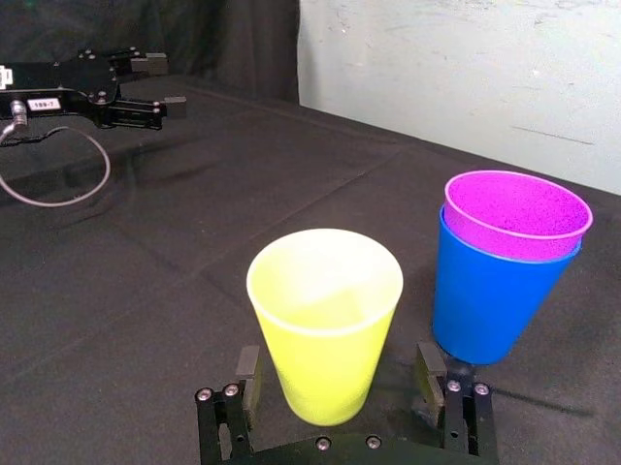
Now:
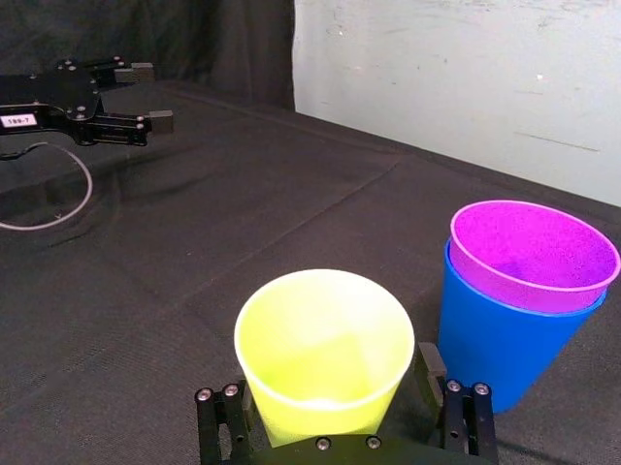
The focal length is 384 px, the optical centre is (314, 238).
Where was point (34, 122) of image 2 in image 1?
[58, 106]
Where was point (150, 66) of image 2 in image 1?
[164, 56]
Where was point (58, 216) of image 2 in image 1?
[78, 197]
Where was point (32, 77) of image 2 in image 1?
[56, 64]
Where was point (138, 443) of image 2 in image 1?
[163, 387]
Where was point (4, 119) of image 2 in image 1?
[31, 103]
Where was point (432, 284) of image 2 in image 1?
[430, 257]
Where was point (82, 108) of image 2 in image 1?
[103, 93]
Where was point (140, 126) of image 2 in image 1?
[156, 110]
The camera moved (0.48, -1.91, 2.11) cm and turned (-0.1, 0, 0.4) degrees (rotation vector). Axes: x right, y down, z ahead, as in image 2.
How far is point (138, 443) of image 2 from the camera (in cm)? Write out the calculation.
In image 1: (163, 387)
Lens distortion: small
With the camera's turn undone = (163, 387) rotated by (0.1, 0, -0.4) degrees = (164, 387)
Disparity in y = 387 − 443 = -56 px
Pixels from centre = 387 − 238 = 149 px
Depth = (focal length × move down − pixels from centre × move ahead) / disparity = (384 × (-1.91) − 149 × 2.11) / (-56) = (-733.44 − 314.39) / (-56) = -1047.83 / (-56) = 18.7 cm
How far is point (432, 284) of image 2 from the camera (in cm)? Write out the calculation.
In image 1: (430, 257)
Lens distortion: small
With the camera's turn undone = (430, 257) rotated by (0.1, 0, -0.4) degrees = (430, 256)
Disparity in y = 256 − 284 = -28 px
Pixels from centre = 256 − 238 = 18 px
Depth = (focal length × move down − pixels from centre × move ahead) / disparity = (384 × (-1.91) − 18 × 2.11) / (-28) = (-733.44 − 37.98) / (-28) = -771.42 / (-28) = 27.6 cm
